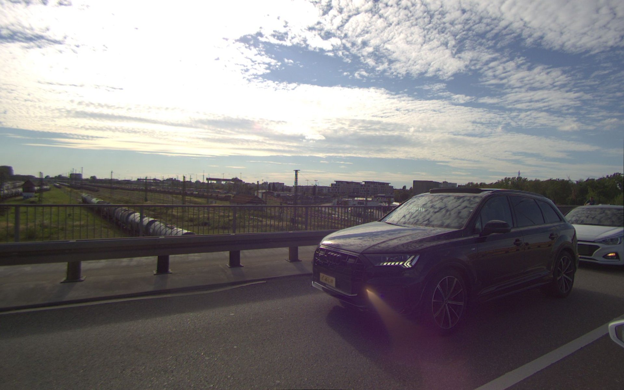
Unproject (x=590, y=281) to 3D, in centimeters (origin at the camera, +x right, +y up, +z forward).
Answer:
(527, -155, 610)

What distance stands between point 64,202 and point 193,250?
388 centimetres

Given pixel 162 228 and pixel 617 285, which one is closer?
pixel 617 285

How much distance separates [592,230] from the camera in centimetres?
764

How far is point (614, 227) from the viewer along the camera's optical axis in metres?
7.61

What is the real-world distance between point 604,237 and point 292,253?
285 inches

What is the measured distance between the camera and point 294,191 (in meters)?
76.1

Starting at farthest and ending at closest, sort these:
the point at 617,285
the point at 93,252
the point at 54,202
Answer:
the point at 54,202 > the point at 617,285 > the point at 93,252

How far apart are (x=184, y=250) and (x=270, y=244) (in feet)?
5.45

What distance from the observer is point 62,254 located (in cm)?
489

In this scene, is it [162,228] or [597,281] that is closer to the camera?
[597,281]

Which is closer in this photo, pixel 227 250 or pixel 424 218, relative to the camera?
pixel 424 218

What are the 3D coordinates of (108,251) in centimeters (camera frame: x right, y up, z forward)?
(-332, -84, 517)

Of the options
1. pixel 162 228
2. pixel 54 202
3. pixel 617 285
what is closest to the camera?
pixel 617 285

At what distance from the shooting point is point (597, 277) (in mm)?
6368

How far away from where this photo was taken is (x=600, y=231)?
24.8 feet

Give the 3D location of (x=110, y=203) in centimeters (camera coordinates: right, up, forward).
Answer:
(-489, -13, 765)

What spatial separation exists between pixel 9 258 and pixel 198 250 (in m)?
2.60

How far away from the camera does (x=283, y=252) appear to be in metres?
7.69

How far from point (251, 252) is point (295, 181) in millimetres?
68689

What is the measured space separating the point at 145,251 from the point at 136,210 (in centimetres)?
305

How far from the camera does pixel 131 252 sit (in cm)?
535

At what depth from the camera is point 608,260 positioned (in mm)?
7368
